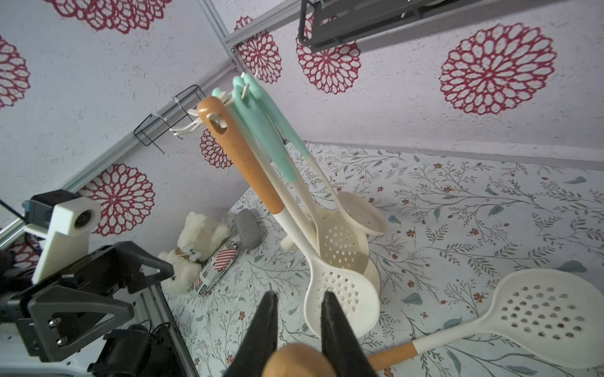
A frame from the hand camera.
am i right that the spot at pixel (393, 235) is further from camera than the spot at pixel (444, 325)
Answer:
yes
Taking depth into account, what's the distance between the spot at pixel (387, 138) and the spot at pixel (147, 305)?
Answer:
That's roughly 92.8 centimeters.
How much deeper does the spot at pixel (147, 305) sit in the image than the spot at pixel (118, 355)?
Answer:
by 27.2 centimeters
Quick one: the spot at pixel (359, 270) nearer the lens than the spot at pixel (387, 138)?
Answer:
yes
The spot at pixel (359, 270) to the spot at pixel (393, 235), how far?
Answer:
Just about 16.5 centimeters.
